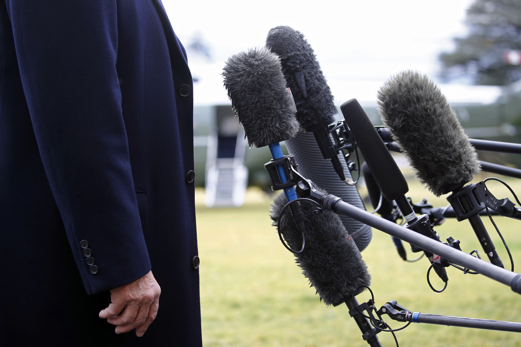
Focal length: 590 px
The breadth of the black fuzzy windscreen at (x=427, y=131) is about 4 inches.
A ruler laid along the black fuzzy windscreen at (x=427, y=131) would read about 7 inches.
